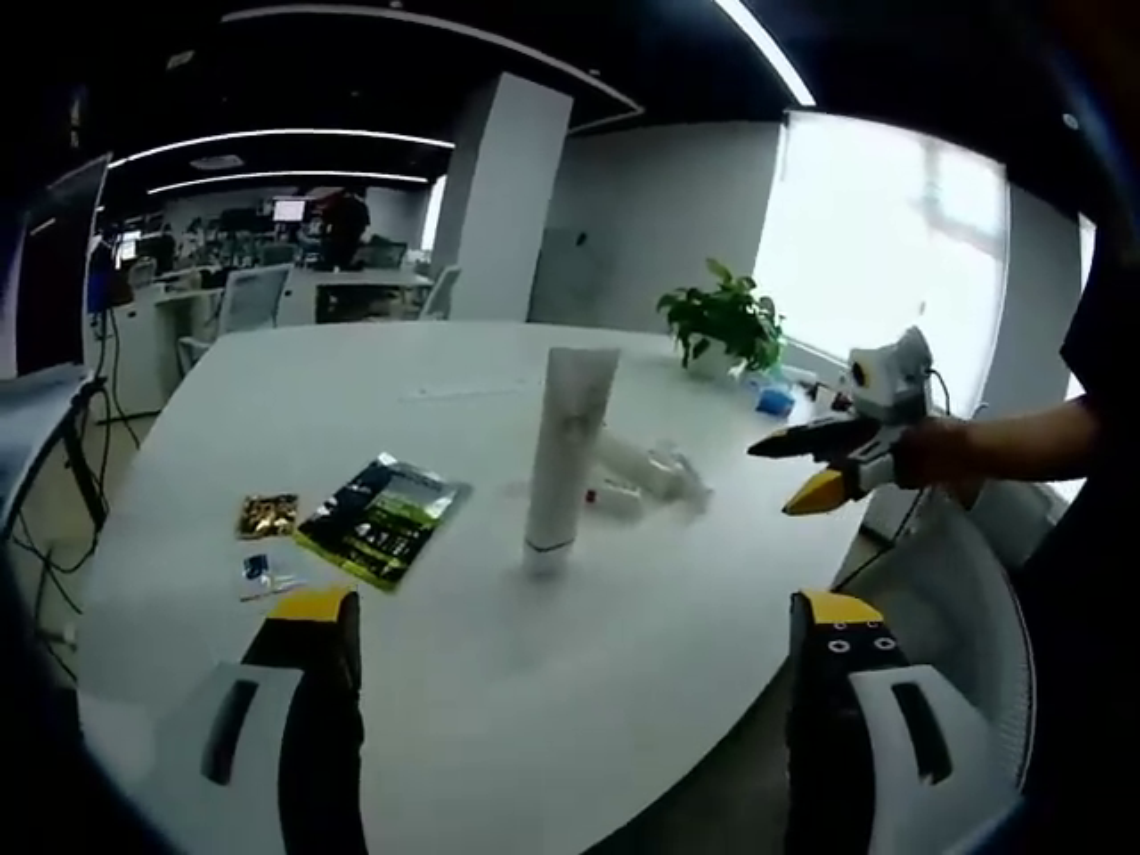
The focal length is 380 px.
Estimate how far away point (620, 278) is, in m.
3.19
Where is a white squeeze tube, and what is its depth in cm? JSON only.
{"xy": [579, 374], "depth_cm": 23.1}
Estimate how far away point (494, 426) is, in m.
0.53
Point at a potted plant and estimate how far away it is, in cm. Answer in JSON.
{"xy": [725, 328], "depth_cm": 98.9}
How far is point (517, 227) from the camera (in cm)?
282.0
